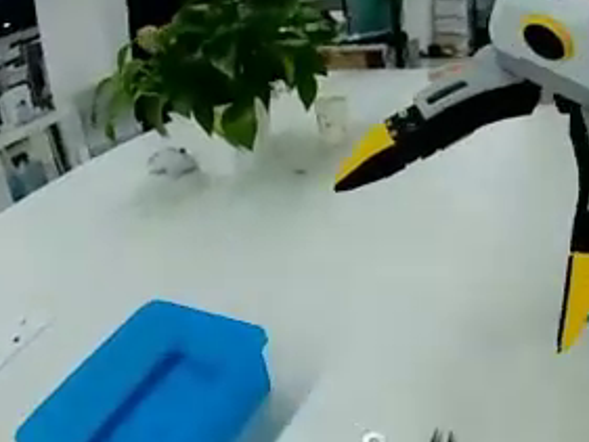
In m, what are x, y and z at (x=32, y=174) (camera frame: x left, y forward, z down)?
(2.076, 3.068, -0.440)

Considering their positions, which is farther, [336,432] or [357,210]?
[357,210]

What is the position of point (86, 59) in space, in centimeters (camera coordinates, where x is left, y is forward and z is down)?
(160.9, 299.8, -127.9)

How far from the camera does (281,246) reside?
1.669ft

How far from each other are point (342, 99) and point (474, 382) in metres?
0.640

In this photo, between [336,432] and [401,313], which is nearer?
[336,432]

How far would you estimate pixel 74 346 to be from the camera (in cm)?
39.9

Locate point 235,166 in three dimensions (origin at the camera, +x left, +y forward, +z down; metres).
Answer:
(0.104, 0.780, -0.098)

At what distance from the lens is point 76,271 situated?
0.547 meters

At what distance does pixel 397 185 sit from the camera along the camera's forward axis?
24.36 inches

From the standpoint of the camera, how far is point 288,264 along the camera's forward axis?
0.467 meters

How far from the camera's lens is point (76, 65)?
2994 millimetres

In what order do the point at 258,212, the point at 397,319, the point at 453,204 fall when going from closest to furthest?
the point at 397,319
the point at 453,204
the point at 258,212

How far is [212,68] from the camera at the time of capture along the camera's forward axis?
61.1 centimetres

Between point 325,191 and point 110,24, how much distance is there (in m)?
3.102

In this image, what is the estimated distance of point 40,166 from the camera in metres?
3.185

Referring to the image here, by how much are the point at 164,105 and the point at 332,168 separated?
0.293m

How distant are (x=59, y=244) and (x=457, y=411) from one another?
0.631 metres

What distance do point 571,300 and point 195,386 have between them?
27.2 centimetres

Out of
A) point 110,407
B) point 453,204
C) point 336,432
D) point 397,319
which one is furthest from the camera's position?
point 453,204

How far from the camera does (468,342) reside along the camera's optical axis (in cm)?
32.0

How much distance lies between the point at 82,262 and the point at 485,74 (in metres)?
0.541

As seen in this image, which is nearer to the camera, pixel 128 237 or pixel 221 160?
pixel 128 237
